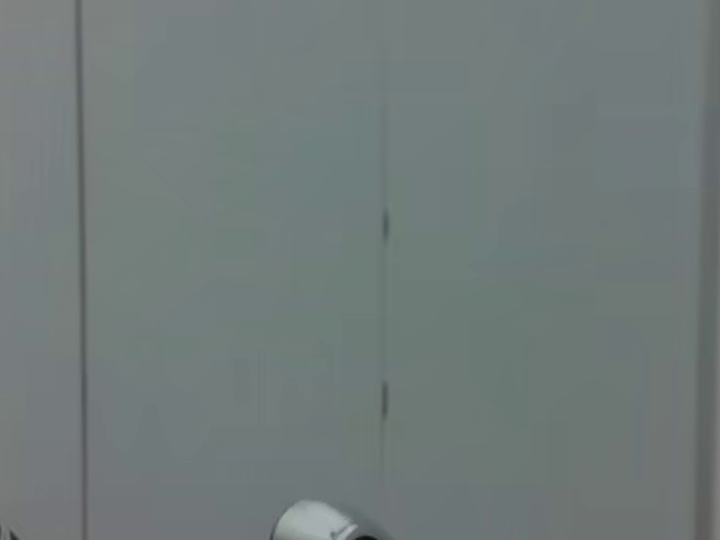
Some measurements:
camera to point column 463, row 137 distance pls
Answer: 1.363 m.
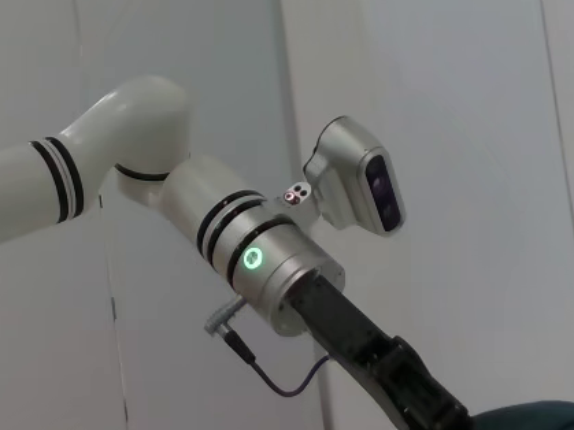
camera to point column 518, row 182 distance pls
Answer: 0.818 m.
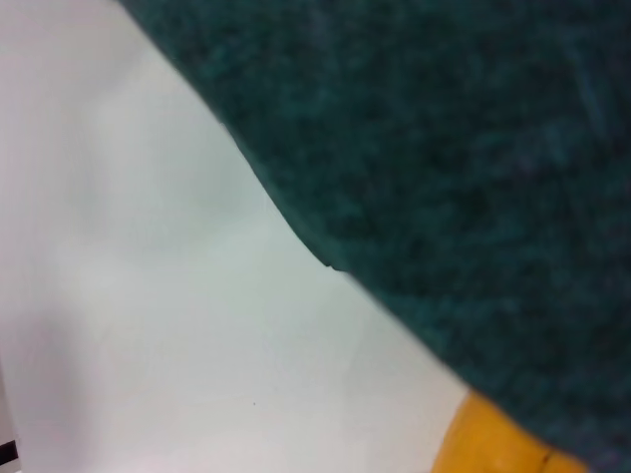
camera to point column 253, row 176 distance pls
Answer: 0.227 m.
